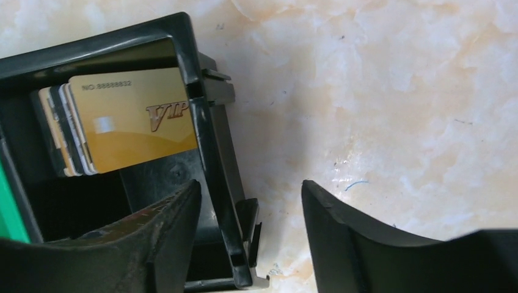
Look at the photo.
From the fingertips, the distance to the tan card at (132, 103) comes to 8.5cm.
